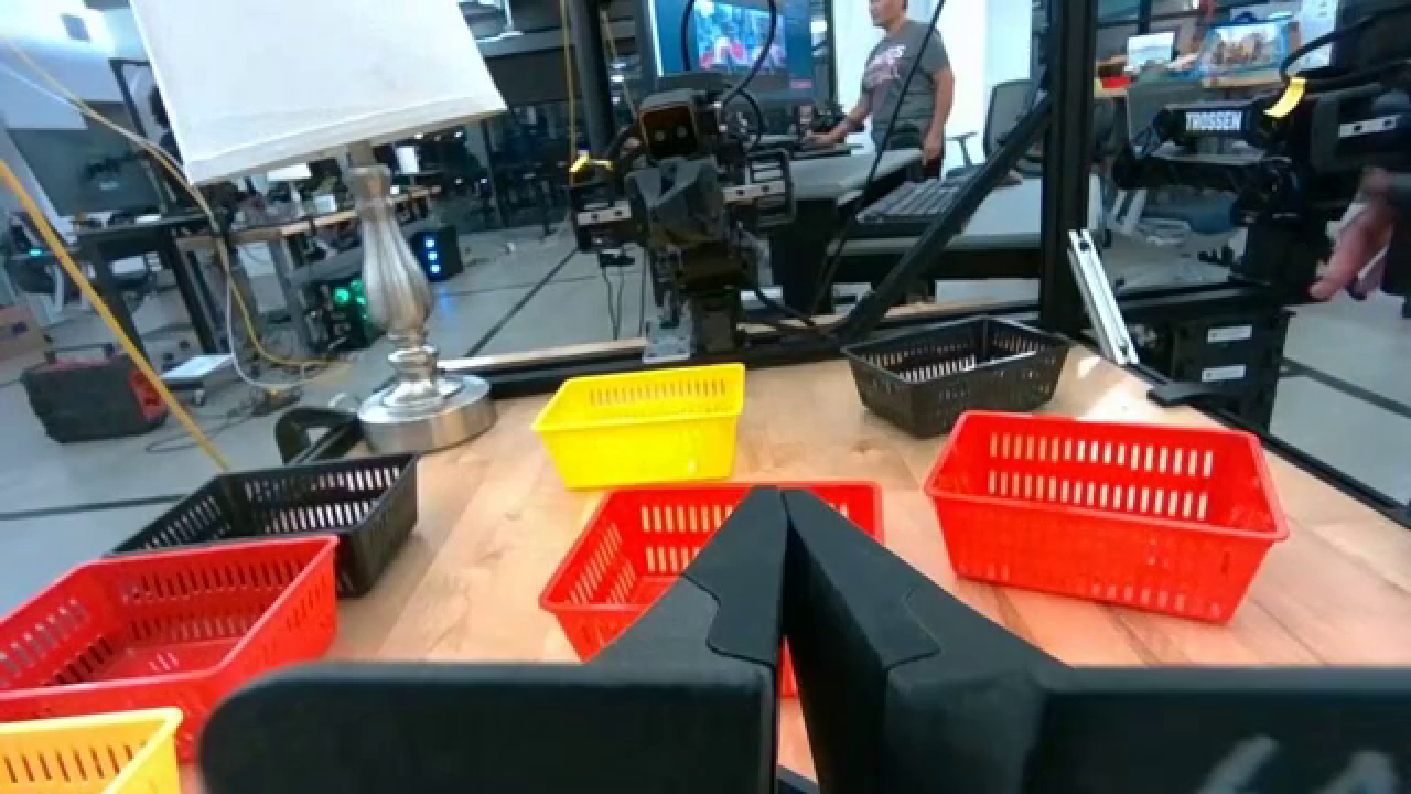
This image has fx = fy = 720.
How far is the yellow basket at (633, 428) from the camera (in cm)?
51.3
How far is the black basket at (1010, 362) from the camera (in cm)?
56.0
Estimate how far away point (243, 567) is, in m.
0.395
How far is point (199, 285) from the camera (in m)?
3.554
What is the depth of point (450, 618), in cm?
40.6
